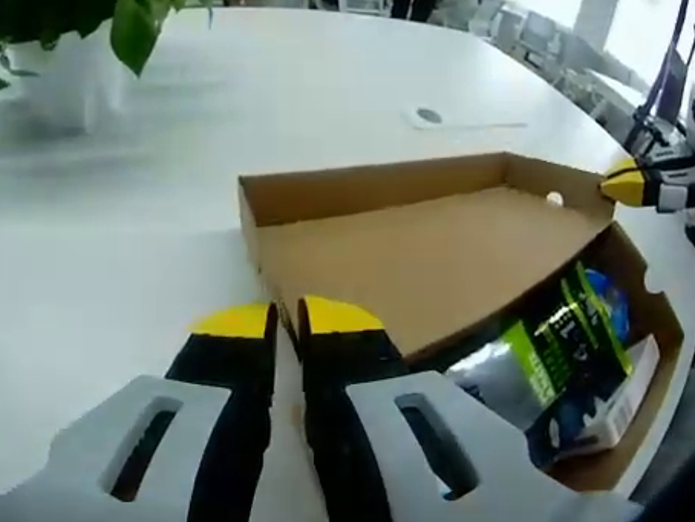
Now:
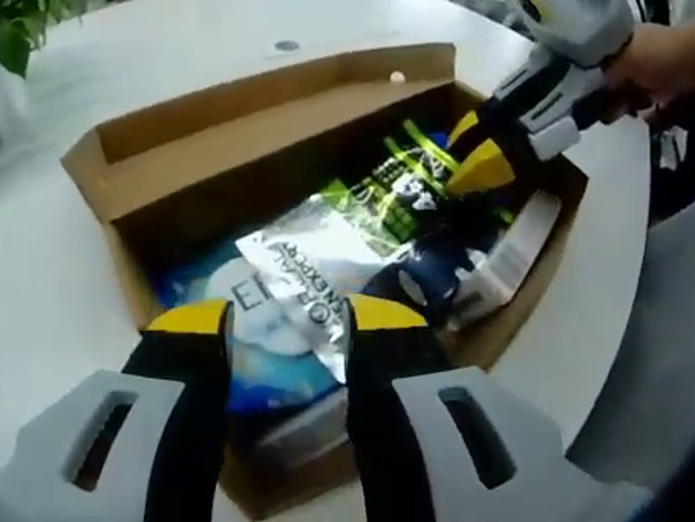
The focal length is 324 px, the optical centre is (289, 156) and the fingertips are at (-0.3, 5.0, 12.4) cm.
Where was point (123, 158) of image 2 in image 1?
[277, 223]
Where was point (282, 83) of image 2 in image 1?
[446, 175]
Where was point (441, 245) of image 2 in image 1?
[581, 395]
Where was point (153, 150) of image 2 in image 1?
[312, 223]
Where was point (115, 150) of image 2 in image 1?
[267, 210]
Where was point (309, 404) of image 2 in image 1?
out of view
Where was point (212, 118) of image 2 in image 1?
[376, 201]
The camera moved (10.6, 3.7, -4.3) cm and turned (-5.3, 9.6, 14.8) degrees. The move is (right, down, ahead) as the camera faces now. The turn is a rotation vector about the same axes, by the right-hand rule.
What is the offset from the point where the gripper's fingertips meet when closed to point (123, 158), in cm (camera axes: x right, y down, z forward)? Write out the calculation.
Match in image 1: (277, 223)
Lens distortion: too large to triangulate
Depth by eye ≈ 27.7 cm
Right of the camera ≈ -15.7 cm
Down from the camera ≈ 0.2 cm
Offset = (right, down, depth) − fingertips = (-15.7, 0.2, 27.7) − (-0.3, 5.0, 12.4) = (-15.4, -4.8, 15.3) cm
Would the fingertips close on that exact spot? no
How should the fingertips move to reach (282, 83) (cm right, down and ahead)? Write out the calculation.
Match in image 1: (446, 175)
Lens distortion: too large to triangulate
Depth by eye ≈ 34.9 cm
Right of the camera = (x − centre x) × depth / focal length = (282 − 289) × 34.9 / 324 = -0.8 cm
Down from the camera = (y − centre y) × depth / focal length = (83 − 156) × 34.9 / 324 = -7.9 cm
Offset = (right, down, depth) − fingertips = (-0.8, -7.9, 34.9) − (-0.3, 5.0, 12.4) = (-0.5, -12.9, 22.5) cm
Would the fingertips close on that exact spot? no
